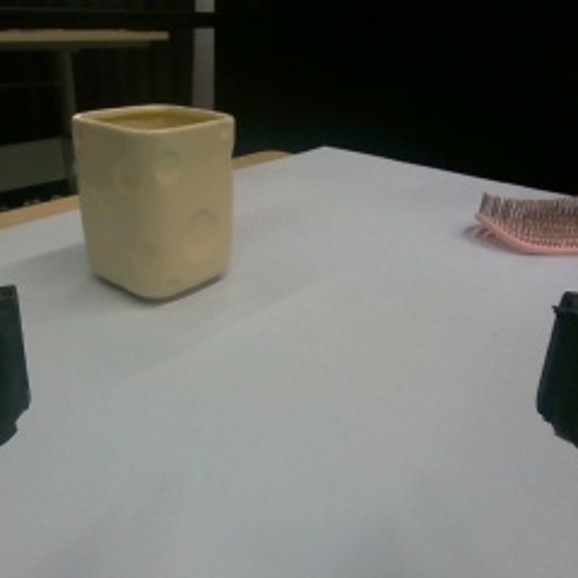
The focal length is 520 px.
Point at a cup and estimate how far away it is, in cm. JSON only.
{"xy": [157, 198], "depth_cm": 30.1}
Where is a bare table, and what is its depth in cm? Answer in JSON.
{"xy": [326, 398], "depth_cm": 25.9}
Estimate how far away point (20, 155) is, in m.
1.735
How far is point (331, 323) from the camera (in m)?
0.324
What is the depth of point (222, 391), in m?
0.262
